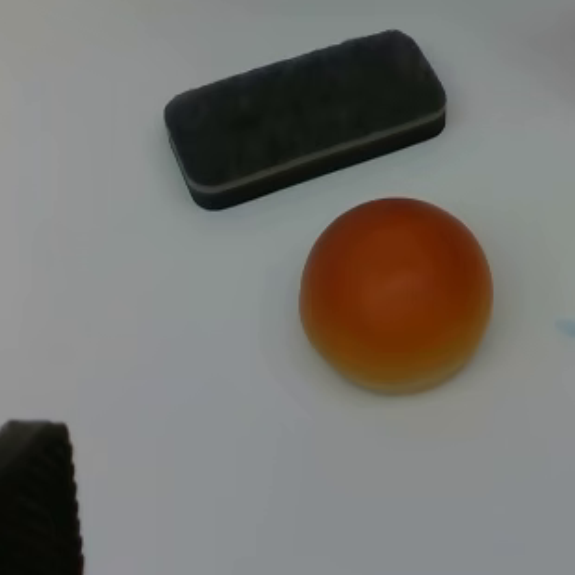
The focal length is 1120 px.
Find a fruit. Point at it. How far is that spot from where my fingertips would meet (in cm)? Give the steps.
Where the fingertips would meet: pixel (415, 450), depth ~ 12.4 cm
Fruit: pixel (396, 290), depth ~ 37.7 cm
Ahead = object depth - fingertip depth = 37.7 - 12.4 = 25.3 cm
Right of the fingertips ~ 0.1 cm
Down from the fingertips ~ 0.8 cm
Total distance = sqrt(ahead**2 + right**2 + down**2) = sqrt(25.3**2 + 0.1**2 + 0.8**2) = 25.3 cm
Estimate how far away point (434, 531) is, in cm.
37.2
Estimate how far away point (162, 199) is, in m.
0.452
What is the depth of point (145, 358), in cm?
40.8
